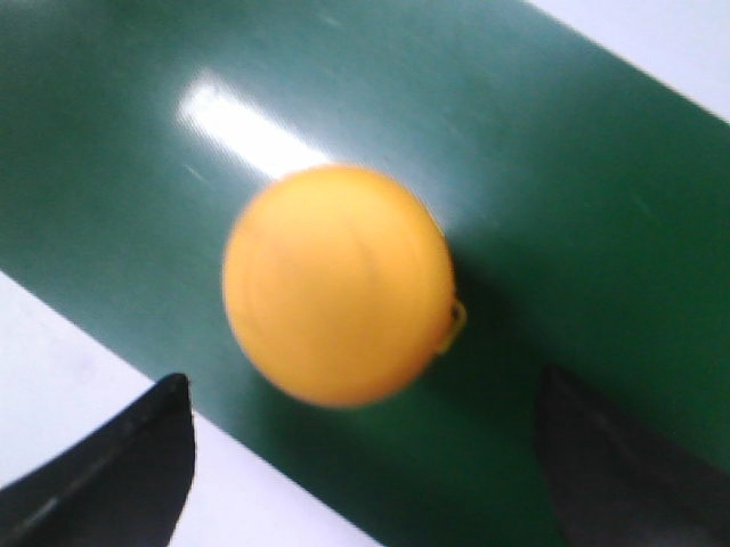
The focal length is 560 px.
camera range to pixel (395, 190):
9.0 cm
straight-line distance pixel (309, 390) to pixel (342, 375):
0.6 cm
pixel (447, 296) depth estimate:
8.9 cm
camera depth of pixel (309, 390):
8.9 cm
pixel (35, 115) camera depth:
17.3 cm
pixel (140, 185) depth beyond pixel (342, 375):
8.2 cm
